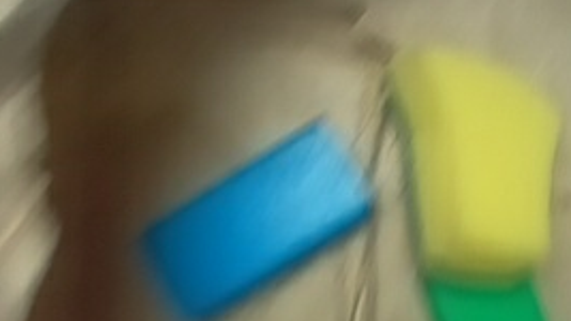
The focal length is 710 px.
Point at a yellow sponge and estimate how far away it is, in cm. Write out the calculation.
Position in the image: (484, 127)
Opposite edges: (474, 56), (474, 279)
Span in the image = 279 - 56 = 223 px
Actual span ≈ 5.7 cm
Depth = focal length * actual span / span in the image = 710 * 5.7 / 223 = 18.1 cm
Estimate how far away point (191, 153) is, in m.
0.202
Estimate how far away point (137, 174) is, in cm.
20.1
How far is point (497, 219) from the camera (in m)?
0.167
